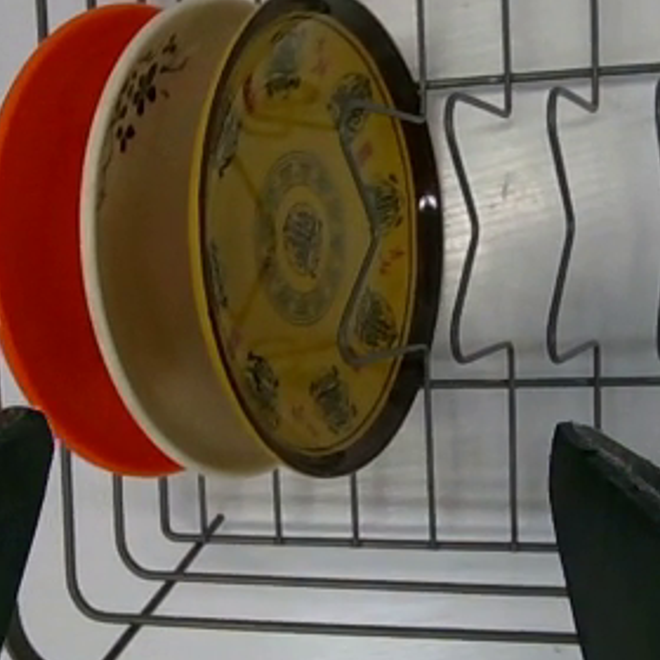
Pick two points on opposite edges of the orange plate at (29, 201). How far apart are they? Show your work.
True size ≈ 12.3 cm
Edges: (63, 26), (83, 455)
Size in the image = √((83 − 63)² + (455 − 26)²) = 429 px
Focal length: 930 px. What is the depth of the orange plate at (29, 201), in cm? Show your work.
Depth = focal length × true size ÷ size in the image = 930 × 12.3 ÷ 429 = 26.7 cm
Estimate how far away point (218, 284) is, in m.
0.25
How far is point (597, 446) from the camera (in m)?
0.13
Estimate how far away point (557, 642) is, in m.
0.35
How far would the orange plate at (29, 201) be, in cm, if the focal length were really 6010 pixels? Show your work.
Depth = focal length × true size ÷ size in the image = 6010 × 12.3 ÷ 429 = 172.3 cm
